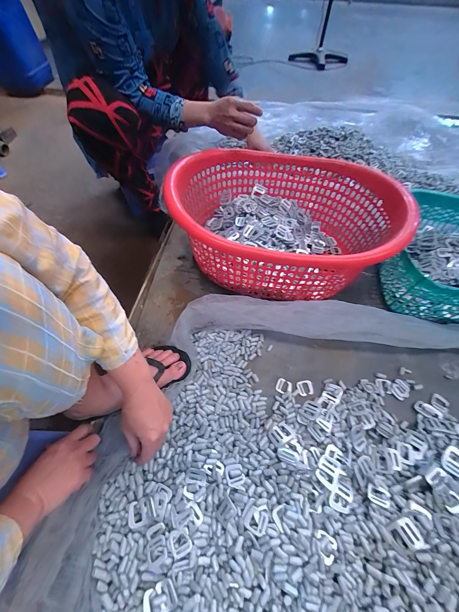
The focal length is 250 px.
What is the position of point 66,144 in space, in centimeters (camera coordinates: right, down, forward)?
(-93.3, -92.5, 140.5)

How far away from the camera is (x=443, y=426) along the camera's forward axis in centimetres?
46.3

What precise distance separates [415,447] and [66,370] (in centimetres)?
57.1

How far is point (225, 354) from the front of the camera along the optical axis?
0.531 metres

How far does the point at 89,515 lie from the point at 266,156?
83.4 cm

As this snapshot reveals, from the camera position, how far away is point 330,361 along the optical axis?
0.547 m

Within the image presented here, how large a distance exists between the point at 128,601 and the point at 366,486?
15.42 inches

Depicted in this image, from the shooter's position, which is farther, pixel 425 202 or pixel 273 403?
pixel 425 202

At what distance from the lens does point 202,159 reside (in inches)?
24.23

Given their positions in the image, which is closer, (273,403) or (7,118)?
(273,403)

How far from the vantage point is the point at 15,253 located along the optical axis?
0.210 metres

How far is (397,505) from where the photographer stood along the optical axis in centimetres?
38.7

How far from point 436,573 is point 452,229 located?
72.4 centimetres

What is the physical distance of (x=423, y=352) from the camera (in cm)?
56.0

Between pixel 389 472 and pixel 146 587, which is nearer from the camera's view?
pixel 146 587

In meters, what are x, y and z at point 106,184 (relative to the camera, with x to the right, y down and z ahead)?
(-0.565, -0.557, 1.125)

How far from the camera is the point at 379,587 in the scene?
0.335 metres

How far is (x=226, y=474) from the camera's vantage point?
410 mm

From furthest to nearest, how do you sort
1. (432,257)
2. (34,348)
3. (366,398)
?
1. (432,257)
2. (366,398)
3. (34,348)

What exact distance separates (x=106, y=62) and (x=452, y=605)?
111.5cm

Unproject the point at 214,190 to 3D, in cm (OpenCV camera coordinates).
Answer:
(-4.4, -32.7, 69.2)

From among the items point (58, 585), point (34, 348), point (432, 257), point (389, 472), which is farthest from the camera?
point (432, 257)

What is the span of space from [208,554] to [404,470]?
0.346 m
